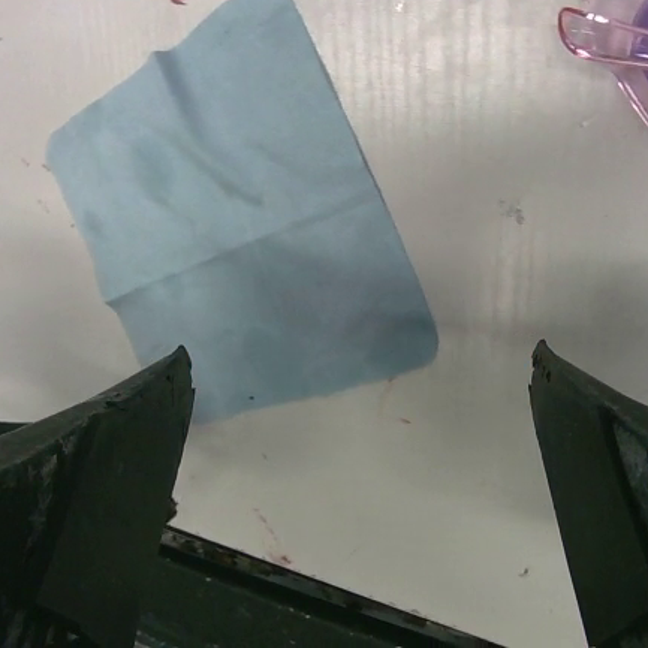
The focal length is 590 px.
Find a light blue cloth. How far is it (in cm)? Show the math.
Location: (225, 199)
Endpoints: (156, 53), (308, 395)
Span in pixels = sqrt((308 - 156)^2 + (395 - 53)^2) = 374 px
Physical span: about 13.5 cm
Depth = focal length * physical span / span in pixels = 590 * 13.5 / 374 = 21.3 cm
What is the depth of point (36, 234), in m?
0.263
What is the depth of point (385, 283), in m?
0.194
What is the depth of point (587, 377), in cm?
12.3
